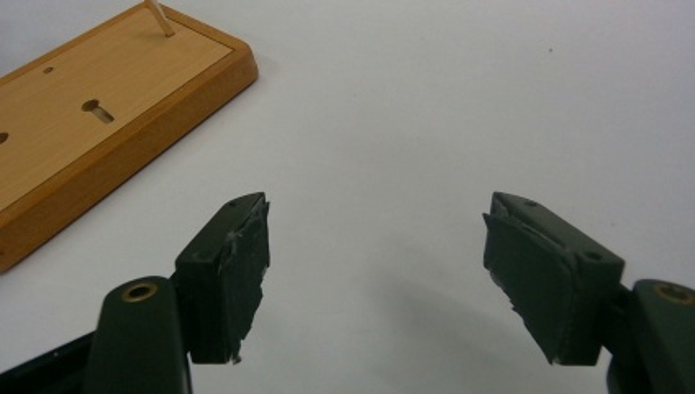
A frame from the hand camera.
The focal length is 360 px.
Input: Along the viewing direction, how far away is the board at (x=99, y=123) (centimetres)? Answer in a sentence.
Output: From the lens, the board at (x=99, y=123) is about 18.4 centimetres away.
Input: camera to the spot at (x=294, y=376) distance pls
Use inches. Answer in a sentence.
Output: The depth of the spot at (x=294, y=376) is 5.0 inches.
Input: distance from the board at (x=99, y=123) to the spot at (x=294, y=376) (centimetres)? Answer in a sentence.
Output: Measured point to point, the board at (x=99, y=123) and the spot at (x=294, y=376) are 16.1 centimetres apart.
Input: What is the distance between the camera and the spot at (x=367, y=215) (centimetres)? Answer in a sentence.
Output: The distance between the lens and the spot at (x=367, y=215) is 16.1 centimetres.
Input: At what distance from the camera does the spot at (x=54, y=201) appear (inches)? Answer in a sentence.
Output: In camera coordinates, the spot at (x=54, y=201) has a depth of 6.4 inches.
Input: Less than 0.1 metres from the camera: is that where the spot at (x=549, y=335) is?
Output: yes
